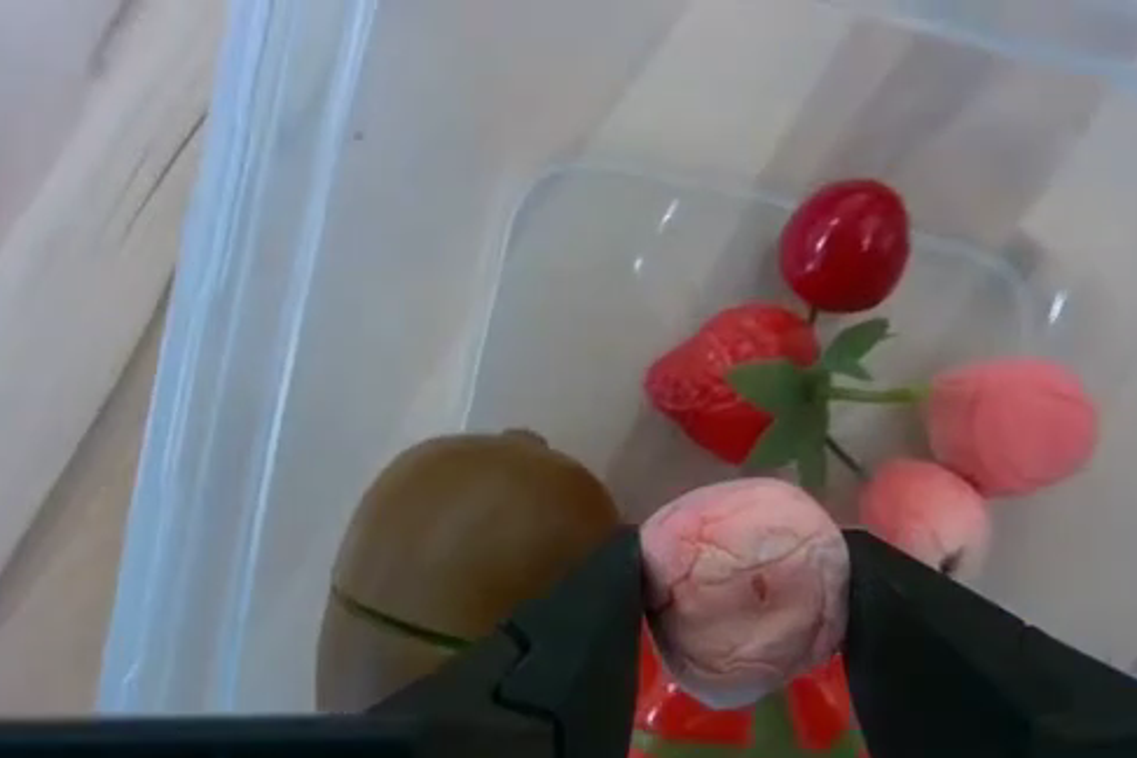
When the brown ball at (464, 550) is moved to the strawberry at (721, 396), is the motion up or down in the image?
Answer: Up
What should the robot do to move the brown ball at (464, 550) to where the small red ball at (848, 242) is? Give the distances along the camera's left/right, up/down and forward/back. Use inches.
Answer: Right by 2.7 inches; up by 2.2 inches; forward by 0.9 inches
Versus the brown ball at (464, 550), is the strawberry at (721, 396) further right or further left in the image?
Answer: Right
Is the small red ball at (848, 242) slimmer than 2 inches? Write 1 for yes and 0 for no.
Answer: 1
